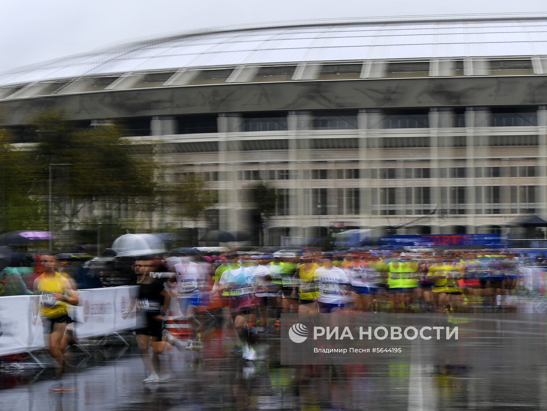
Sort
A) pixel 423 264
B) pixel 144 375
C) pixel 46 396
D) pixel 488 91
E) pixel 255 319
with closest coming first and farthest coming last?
pixel 46 396 < pixel 144 375 < pixel 255 319 < pixel 423 264 < pixel 488 91

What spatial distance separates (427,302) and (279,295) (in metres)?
4.19

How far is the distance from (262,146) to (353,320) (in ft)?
152

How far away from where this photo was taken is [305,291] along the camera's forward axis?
12.7 meters

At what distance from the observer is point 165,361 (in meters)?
12.2

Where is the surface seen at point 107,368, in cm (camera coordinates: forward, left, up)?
(1163, 270, -264)

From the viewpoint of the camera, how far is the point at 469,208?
57471mm

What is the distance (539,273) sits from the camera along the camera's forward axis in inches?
937

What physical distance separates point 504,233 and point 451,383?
49.3m

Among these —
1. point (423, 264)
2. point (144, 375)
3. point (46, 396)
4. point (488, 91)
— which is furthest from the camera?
point (488, 91)

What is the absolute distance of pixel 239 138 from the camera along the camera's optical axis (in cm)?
5787

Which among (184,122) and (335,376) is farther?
(184,122)

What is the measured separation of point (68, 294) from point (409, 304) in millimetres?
12234

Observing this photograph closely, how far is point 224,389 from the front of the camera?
9.28m

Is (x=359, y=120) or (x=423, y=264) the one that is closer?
(x=423, y=264)

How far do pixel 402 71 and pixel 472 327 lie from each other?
41.6m

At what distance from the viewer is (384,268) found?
20.9 metres

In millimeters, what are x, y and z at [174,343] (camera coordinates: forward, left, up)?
(13230, 1828, -2548)

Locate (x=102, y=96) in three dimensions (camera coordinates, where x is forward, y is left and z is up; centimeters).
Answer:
(5720, 1370, 869)

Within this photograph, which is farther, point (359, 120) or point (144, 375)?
point (359, 120)

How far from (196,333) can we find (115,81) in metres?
46.9

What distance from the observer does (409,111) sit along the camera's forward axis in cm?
5658

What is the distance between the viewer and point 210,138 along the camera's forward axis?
191 ft
